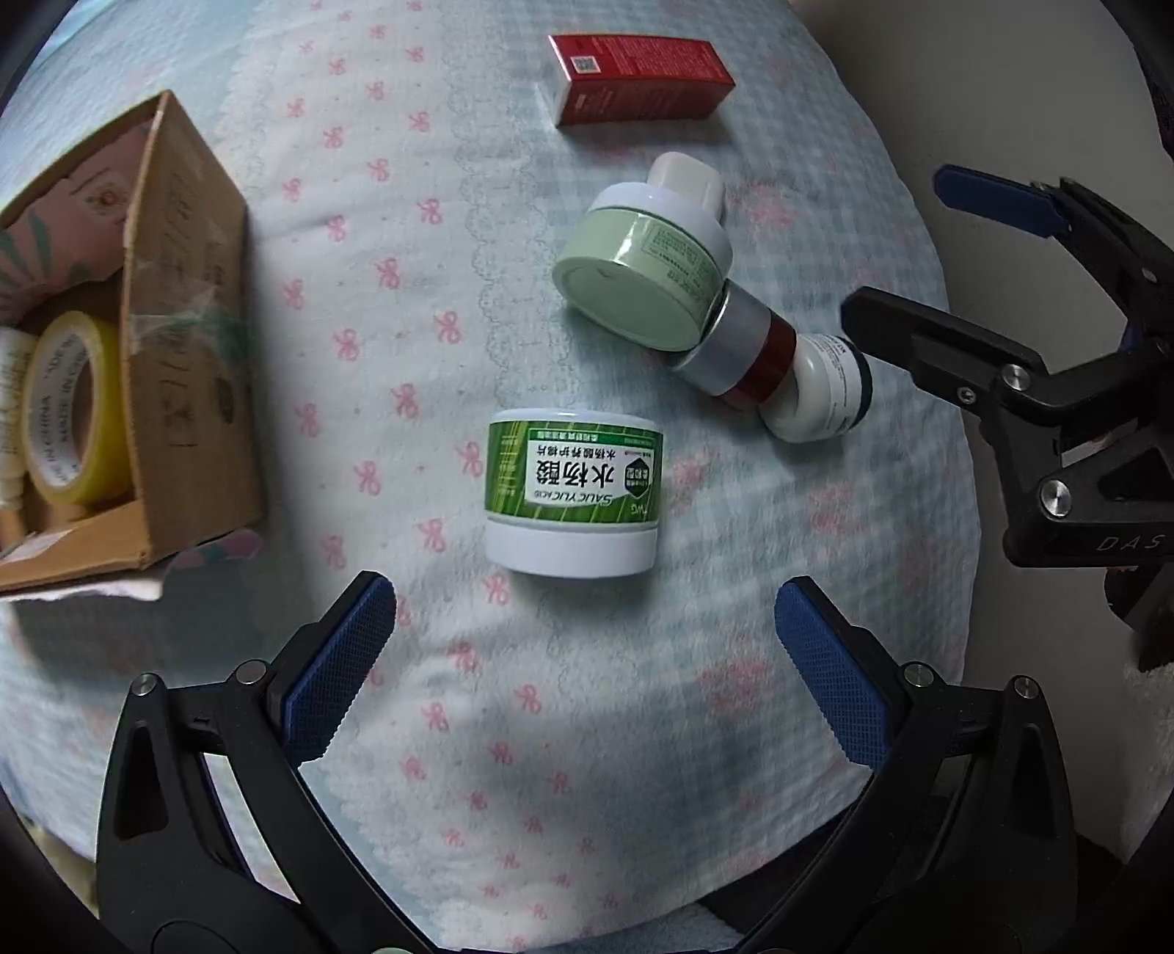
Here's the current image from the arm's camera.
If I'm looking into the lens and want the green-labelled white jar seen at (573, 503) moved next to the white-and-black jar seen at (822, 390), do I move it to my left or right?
left
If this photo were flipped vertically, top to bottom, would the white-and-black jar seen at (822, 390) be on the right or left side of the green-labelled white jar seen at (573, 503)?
right
